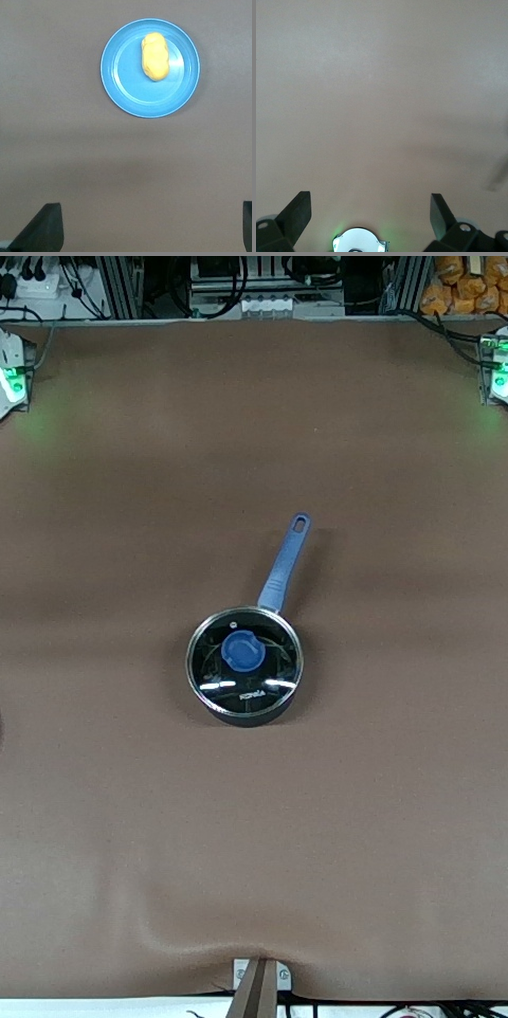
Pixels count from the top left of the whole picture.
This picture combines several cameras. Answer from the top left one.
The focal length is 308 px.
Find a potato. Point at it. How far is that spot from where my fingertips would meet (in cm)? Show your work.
Where the fingertips would meet: pixel (152, 207), depth ≈ 16.4 cm
Potato: pixel (154, 57), depth ≈ 59.0 cm
Forward = object depth − fingertip depth = 59.0 − 16.4 = 42.6 cm
Right of the fingertips ≈ -2.6 cm
Down from the fingertips ≈ -13.3 cm
Distance = √(forward² + right² + down²) = √(42.6² + (-2.6)² + (-13.3)²) = 44.7 cm
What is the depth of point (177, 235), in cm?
64.8
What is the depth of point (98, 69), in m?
0.634
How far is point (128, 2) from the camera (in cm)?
62.7
